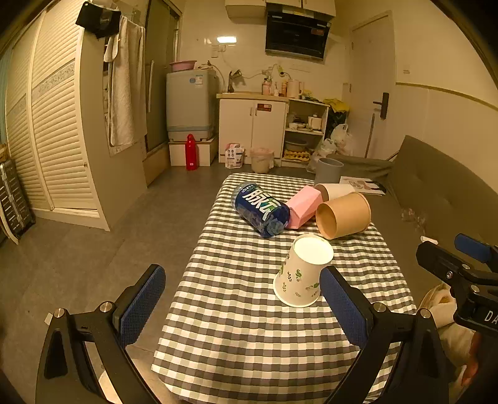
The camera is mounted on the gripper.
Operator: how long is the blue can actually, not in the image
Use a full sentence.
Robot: Measured along its longest side, the blue can is about 12.1 cm.
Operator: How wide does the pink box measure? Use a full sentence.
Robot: A gripper closing on the pink box needs an opening of about 5.6 cm.
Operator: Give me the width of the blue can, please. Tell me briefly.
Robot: The true width of the blue can is 6.2 cm.
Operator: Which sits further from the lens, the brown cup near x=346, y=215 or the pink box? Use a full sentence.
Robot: Of the pink box and the brown cup near x=346, y=215, the camera is farther from the pink box.
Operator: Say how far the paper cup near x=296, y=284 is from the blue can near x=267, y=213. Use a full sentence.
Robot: The estimated distance from the blue can near x=267, y=213 to the paper cup near x=296, y=284 is 13.2 cm.
